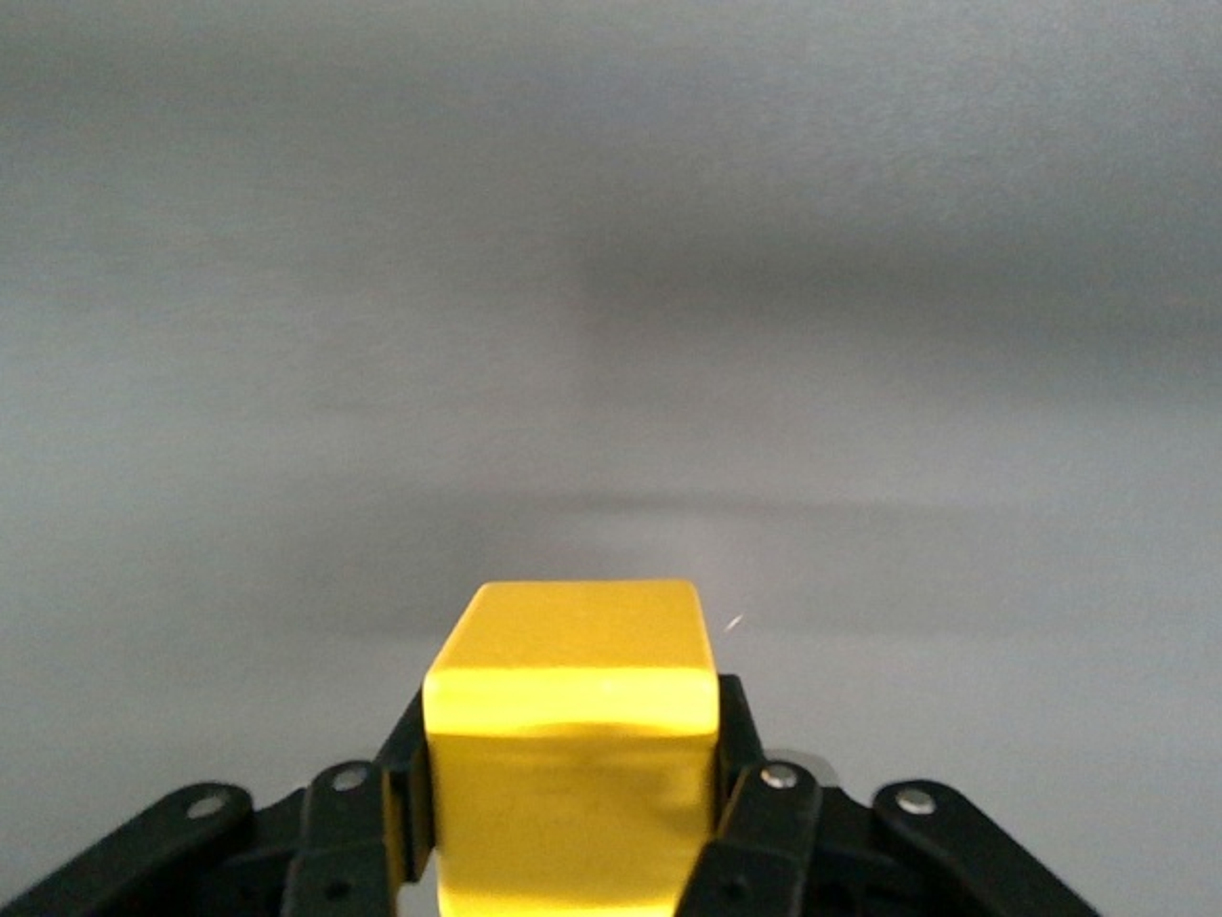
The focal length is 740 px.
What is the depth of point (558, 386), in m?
0.271
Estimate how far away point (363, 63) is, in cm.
24.3
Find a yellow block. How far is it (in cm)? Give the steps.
Pixel: (569, 692)
Endpoints: (430, 748), (715, 748)
Size in pixels = 715 - 430 = 285 px
Actual size ~ 4.8 cm
Distance = focal length * actual size / size in pixels = 740 * 4.8 / 285 = 12.5 cm
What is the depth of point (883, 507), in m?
0.282
